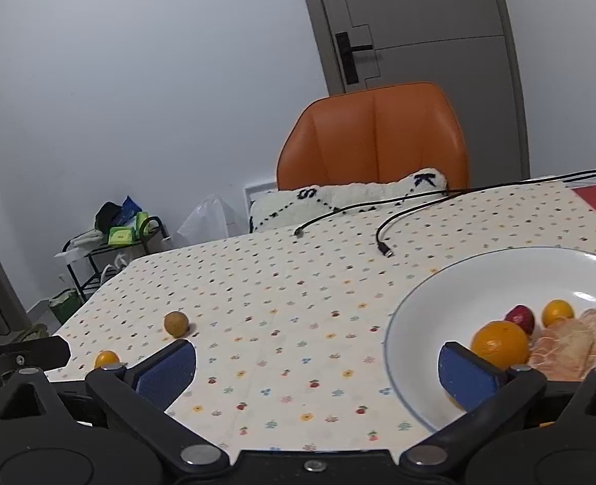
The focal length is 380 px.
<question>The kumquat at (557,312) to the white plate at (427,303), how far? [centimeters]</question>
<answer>9.8</answer>
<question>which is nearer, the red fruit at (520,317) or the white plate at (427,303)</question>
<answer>red fruit</answer>
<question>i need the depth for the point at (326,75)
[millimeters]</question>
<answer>1584</answer>
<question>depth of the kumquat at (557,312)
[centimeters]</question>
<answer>22.0</answer>
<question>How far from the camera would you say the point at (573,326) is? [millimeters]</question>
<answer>201</answer>
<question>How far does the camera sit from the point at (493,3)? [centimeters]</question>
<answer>132.0</answer>
